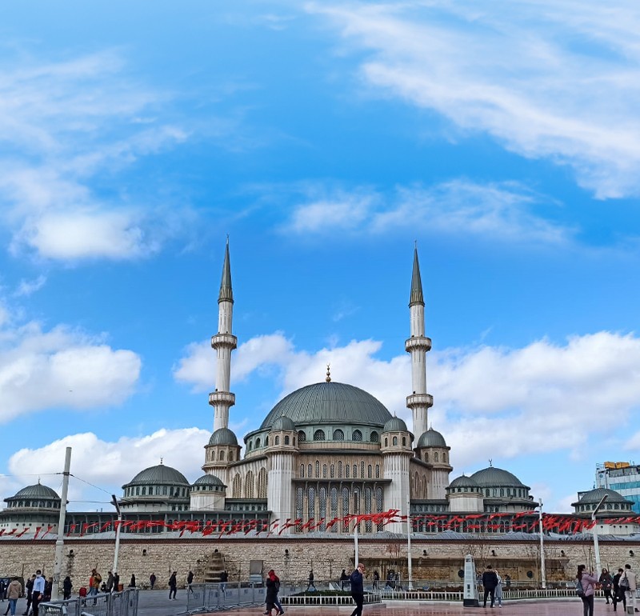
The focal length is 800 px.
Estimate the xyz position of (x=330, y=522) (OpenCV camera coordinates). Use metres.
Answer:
(1.00, 19.84, 74.44)

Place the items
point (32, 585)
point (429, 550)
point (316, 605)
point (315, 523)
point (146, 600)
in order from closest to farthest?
1. point (32, 585)
2. point (316, 605)
3. point (146, 600)
4. point (429, 550)
5. point (315, 523)

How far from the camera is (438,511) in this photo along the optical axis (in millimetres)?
79750

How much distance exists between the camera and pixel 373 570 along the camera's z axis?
201ft

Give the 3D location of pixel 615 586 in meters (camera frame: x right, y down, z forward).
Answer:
(10.98, 10.35, 29.81)

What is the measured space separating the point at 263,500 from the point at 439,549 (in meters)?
21.6

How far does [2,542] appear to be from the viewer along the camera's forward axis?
62.7 meters

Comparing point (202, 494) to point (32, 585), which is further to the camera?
point (202, 494)

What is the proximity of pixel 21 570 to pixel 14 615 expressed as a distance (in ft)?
120

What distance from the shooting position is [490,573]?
30531mm

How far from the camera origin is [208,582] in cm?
5934

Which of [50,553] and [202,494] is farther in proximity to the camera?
[202,494]

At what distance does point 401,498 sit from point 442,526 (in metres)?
4.75

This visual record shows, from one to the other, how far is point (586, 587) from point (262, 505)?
59.1m

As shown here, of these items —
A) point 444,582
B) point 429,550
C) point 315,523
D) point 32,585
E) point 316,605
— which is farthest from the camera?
point 315,523

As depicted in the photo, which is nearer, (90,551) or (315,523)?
(90,551)

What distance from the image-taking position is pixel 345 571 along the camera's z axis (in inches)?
2331

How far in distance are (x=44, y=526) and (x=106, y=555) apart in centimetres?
1829

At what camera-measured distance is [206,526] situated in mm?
69500

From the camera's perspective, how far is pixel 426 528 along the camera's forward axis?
77375mm

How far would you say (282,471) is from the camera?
78.7m

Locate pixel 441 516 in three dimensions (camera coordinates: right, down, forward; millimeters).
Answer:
(11773, 20244, 78000)

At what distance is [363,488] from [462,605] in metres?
44.4
